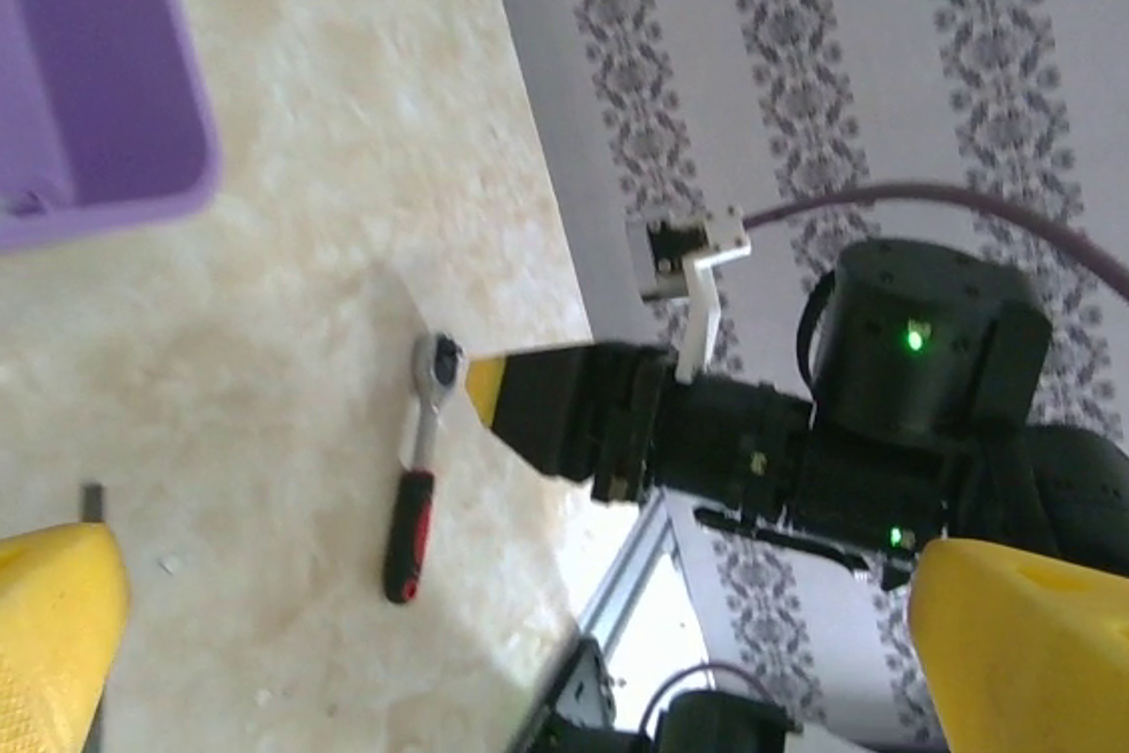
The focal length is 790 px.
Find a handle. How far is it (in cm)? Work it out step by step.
Location: (409, 537)
Edges: (397, 604), (419, 469)
Size in pixels = sqrt((419 - 397)^2 + (604 - 469)^2) = 137 px
Real size: about 6.6 cm
Depth = focal length * real size / size in pixels = 790 * 6.6 / 137 = 38.1 cm
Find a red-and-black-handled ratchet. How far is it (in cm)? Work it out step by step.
Location: (435, 363)
Edges: (391, 602), (441, 334)
Size in pixels = sqrt((441 - 391)^2 + (602 - 334)^2) = 273 px
Real size: about 14.6 cm
Depth = focal length * real size / size in pixels = 790 * 14.6 / 273 = 42.2 cm
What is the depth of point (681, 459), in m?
0.33
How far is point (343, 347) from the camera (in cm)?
40.1
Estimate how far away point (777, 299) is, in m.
0.66
